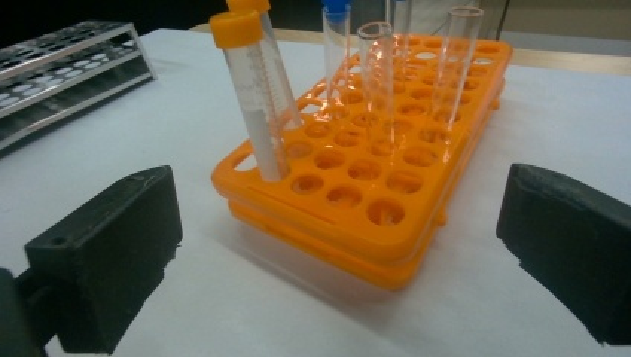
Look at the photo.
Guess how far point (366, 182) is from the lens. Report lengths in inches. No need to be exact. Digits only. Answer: 7
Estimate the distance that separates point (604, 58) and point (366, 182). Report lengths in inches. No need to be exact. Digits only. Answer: 15
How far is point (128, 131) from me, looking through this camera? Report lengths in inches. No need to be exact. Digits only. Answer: 14
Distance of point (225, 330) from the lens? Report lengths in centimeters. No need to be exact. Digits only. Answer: 17
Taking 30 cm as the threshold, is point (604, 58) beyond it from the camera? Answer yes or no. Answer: Yes.
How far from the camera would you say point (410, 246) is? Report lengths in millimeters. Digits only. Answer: 138
